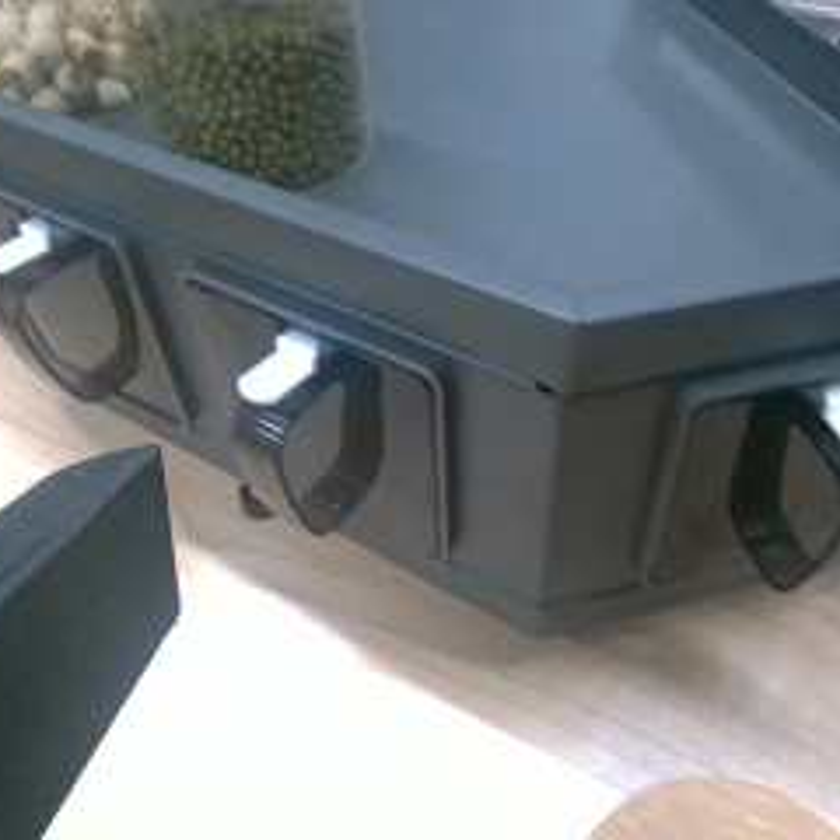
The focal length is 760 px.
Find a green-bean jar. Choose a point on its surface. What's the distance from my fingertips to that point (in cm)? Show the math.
Where the fingertips would meet: pixel (524, 464), depth ≈ 11.2 cm
Green-bean jar: pixel (246, 61), depth ≈ 18.7 cm
Forward = object depth − fingertip depth = 18.7 − 11.2 = 7.5 cm
Right of the fingertips ≈ -6.3 cm
Down from the fingertips ≈ -9.5 cm
Distance = √(forward² + right² + down²) = √(7.5² + (-6.3)² + (-9.5)²) = 13.6 cm
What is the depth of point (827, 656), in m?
0.24
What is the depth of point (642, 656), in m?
0.24
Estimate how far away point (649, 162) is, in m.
0.22
